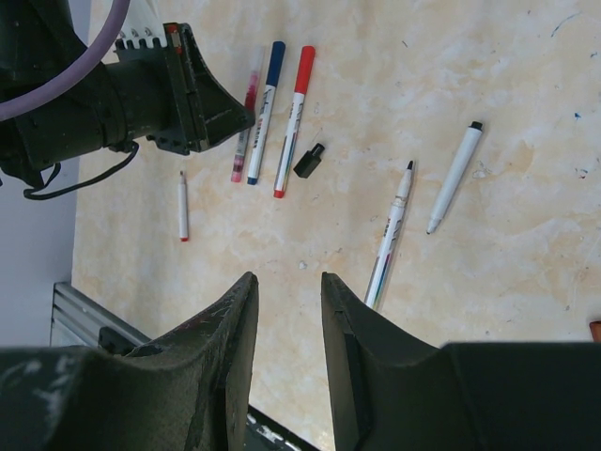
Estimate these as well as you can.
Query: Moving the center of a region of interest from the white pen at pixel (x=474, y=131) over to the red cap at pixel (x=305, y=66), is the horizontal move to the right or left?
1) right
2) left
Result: 2
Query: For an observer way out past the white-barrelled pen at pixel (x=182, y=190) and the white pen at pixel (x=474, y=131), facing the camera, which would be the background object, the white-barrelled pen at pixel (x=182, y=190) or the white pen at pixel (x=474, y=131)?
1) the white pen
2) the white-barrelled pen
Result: 1
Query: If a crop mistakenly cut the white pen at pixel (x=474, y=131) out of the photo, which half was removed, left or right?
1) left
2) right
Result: 2
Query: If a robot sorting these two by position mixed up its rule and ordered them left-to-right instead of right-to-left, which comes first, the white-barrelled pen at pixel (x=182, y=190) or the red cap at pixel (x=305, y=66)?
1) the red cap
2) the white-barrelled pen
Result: 2
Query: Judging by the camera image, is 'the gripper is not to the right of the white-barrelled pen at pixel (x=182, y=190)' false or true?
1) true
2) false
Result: 2
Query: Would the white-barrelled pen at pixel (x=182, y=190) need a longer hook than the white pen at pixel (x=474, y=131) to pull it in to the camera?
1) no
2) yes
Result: 2
